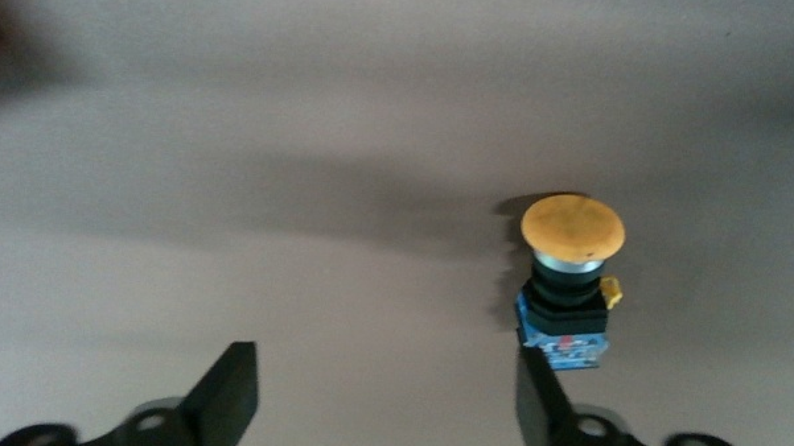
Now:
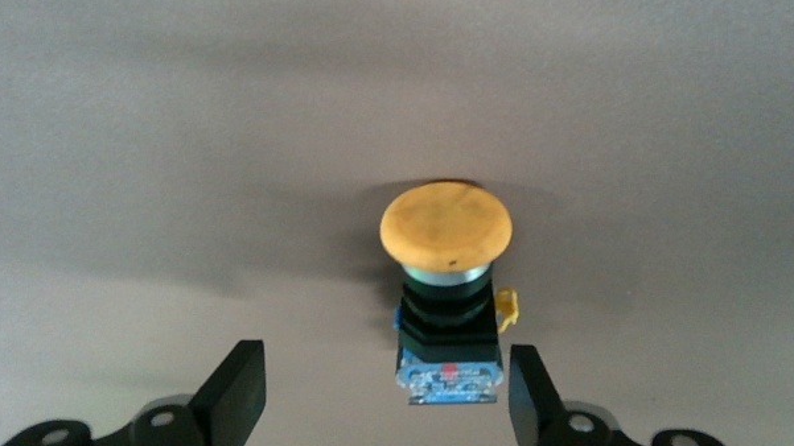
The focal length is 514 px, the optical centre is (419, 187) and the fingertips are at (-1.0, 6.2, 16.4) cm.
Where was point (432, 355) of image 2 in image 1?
[554, 329]
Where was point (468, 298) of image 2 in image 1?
[587, 284]
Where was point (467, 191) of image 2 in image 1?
[584, 201]
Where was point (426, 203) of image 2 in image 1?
[556, 211]
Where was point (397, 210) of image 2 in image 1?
[535, 216]
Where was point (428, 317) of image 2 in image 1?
[555, 298]
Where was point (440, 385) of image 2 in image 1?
[557, 354]
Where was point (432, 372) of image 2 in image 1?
[553, 343]
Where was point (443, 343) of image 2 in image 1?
[564, 319]
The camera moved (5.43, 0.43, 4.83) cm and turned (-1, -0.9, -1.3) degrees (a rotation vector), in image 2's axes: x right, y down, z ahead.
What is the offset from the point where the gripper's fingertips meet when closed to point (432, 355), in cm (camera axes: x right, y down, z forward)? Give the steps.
Same point in image 1: (554, 329)
Lens distortion: small
Without the rotation = (554, 329) rotated by (1, 0.9, 1.3) degrees = (559, 323)
Shift in x = 559 - 432 = 127 px
Pixels from centre = 559 - 419 = 140 px
Depth = (focal length · move right - pixels from centre · move ahead) / shift = (514 · 5.43 - 140 · 4.83) / 127 = (2791.02 - 676.2) / 127 = 2114.82 / 127 = 16.7 cm
Right of the camera = (x - centre x) · depth / focal length = (432 - 419) · 16.7 / 514 = 0.4 cm
Down from the camera = (y - centre y) · depth / focal length = (355 - 187) · 16.7 / 514 = 5.5 cm
Offset = (right, down, depth) - fingertips = (0.4, 5.5, 16.7) - (-1.0, 6.2, 16.4) = (1.4, -0.7, 0.3) cm
Is that point where the fingertips would close? yes
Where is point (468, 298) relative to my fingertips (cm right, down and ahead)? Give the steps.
Same point in image 1: (587, 284)
Lens distortion: small
Without the rotation = (587, 284) rotated by (1, 0.9, 1.3) degrees = (593, 279)
Shift in x = 593 - 468 = 125 px
Pixels from centre = 593 - 419 = 174 px
Depth = (focal length · move right - pixels from centre · move ahead) / shift = (514 · 5.43 - 174 · 4.83) / 125 = (2791.02 - 840.42) / 125 = 1950.6 / 125 = 15.6 cm
Right of the camera = (x - centre x) · depth / focal length = (468 - 419) · 15.6 / 514 = 1.5 cm
Down from the camera = (y - centre y) · depth / focal length = (298 - 187) · 15.6 / 514 = 3.4 cm
Offset = (right, down, depth) - fingertips = (1.5, 3.4, 15.6) - (-1.0, 6.2, 16.4) = (2.5, -2.8, -0.8) cm
Is that point where the fingertips would close? no
